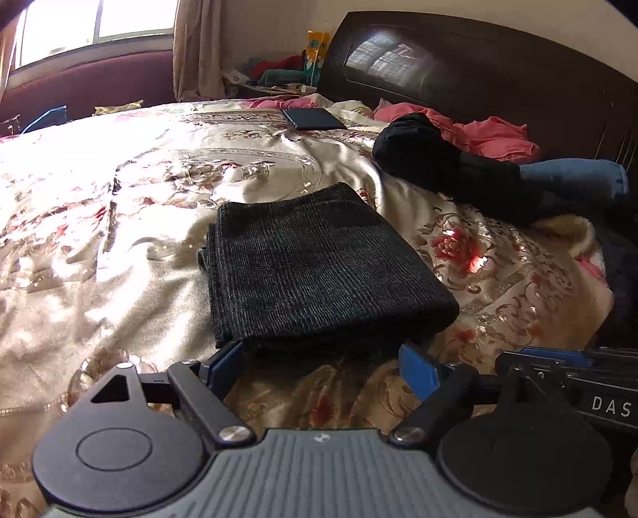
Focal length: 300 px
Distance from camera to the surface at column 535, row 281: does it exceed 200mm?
yes
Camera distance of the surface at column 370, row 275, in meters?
approx. 0.276m
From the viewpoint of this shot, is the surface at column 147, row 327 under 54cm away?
yes
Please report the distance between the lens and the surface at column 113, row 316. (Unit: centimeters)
approx. 23.1cm
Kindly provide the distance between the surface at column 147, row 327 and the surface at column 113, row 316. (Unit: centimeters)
approx. 4.2cm
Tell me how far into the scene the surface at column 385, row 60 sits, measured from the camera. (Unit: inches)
approx. 41.2in
